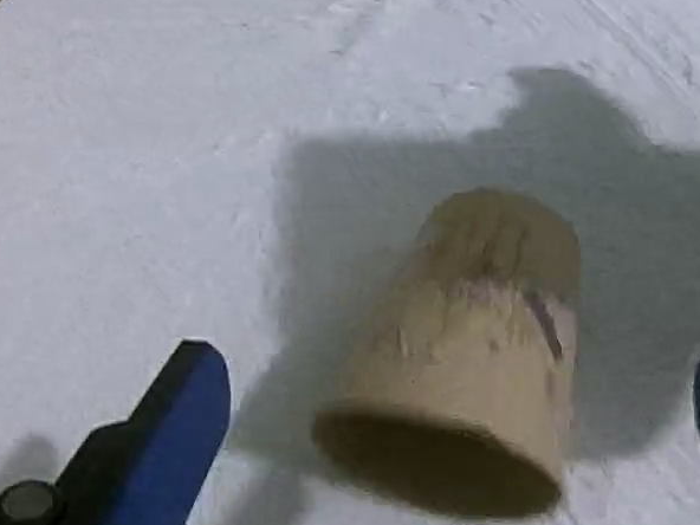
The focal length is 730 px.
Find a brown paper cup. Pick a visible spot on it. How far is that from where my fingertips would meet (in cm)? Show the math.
Where the fingertips would meet: pixel (457, 345), depth ≈ 13.1 cm
Brown paper cup: pixel (462, 369), depth ≈ 17.3 cm
Forward = object depth − fingertip depth = 17.3 − 13.1 = 4.2 cm
Right of the fingertips ≈ 0.1 cm
Down from the fingertips ≈ 1.7 cm
Straight-line distance = √(forward² + right² + down²) = √(4.2² + 0.1² + 1.7²) = 4.5 cm
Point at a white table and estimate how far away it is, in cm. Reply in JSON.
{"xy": [232, 62], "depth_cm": 33.5}
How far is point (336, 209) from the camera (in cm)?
28.4
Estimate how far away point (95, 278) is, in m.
0.262
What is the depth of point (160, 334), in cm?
24.8
